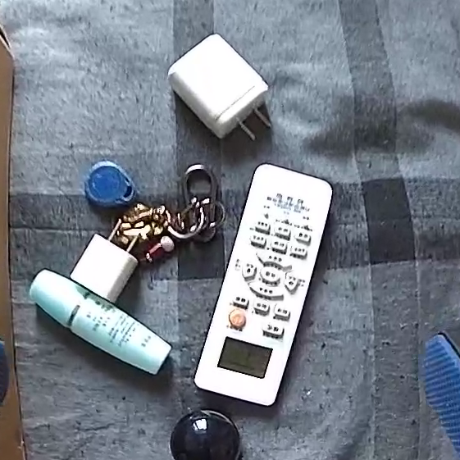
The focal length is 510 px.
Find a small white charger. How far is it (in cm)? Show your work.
Position in the image: (220, 88)
Opposite edges: (198, 117), (250, 67)
Size in the image = sqrt((250 - 198)^2 + (117 - 67)^2) = 72 px
Real size: about 4.4 cm
Distance = focal length * real size / size in the image = 510 * 4.4 / 72 = 31.2 cm
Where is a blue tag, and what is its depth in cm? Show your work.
Position in the image: (107, 187)
Opposite edges: (85, 182), (134, 186)
Size in the image = sqrt((134 - 85)^2 + (186 - 182)^2) = 49 px
Real size: about 3.1 cm
Distance = focal length * real size / size in the image = 510 * 3.1 / 49 = 32.3 cm
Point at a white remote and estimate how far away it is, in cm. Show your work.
Position in the image: (275, 250)
Opposite edges: (233, 397), (297, 173)
Size in the image = sqrt((297 - 233)^2 + (397 - 173)^2) = 233 px
Real size: about 13.5 cm
Distance = focal length * real size / size in the image = 510 * 13.5 / 233 = 29.5 cm
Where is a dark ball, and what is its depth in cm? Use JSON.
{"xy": [207, 439], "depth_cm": 23.7}
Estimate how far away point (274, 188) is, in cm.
29.4
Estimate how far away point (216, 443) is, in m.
0.24
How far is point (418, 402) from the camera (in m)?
0.27
